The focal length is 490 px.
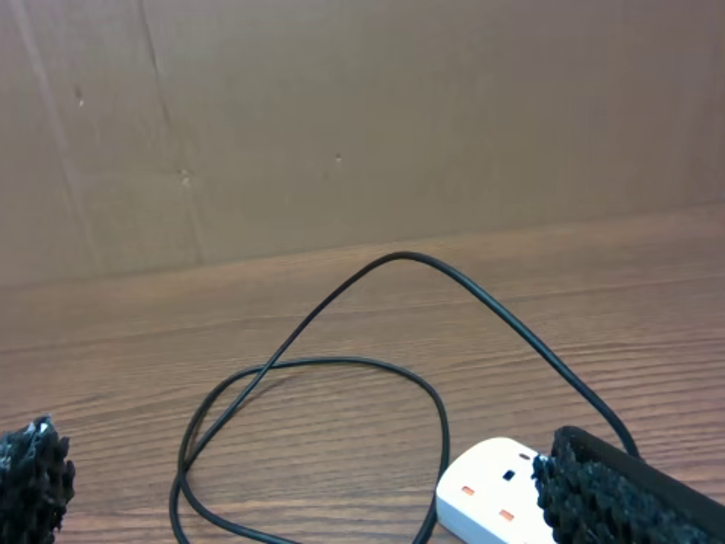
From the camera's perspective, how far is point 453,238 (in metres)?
0.625

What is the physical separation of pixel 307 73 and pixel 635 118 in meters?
0.379

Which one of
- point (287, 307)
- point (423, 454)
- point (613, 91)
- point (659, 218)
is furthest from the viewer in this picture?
point (659, 218)

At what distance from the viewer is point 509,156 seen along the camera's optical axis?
600 mm

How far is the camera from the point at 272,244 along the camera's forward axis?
626mm

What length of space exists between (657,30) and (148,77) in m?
0.559

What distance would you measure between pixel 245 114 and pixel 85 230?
0.262m

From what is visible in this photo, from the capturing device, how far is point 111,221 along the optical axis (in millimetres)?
601

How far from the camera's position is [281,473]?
12.51 inches

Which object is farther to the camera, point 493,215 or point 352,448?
point 493,215

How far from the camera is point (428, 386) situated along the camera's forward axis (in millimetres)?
381

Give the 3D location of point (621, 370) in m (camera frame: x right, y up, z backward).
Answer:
(0.191, -0.073, -0.383)

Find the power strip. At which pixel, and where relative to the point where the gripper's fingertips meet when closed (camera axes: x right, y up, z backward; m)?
(491,487), offset (0.078, -0.080, -0.174)

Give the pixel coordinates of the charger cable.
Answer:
[334, 360]

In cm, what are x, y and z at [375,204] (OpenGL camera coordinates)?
(1.4, 8.3, -61.4)

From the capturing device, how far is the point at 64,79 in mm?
529

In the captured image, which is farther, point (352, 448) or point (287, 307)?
point (287, 307)

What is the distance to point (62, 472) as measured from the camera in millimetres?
87

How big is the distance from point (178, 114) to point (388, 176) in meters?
0.260
